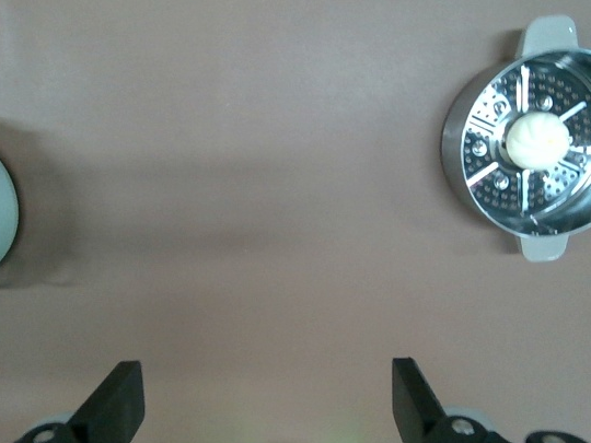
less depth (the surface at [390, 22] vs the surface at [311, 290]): The surface at [390, 22].
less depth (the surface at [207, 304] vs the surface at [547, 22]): The surface at [547, 22].
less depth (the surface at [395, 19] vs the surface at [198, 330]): The surface at [395, 19].
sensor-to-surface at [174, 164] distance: 24.0 inches.
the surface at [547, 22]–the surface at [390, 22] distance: 7.4 inches.
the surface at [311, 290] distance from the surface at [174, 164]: 10.9 inches.
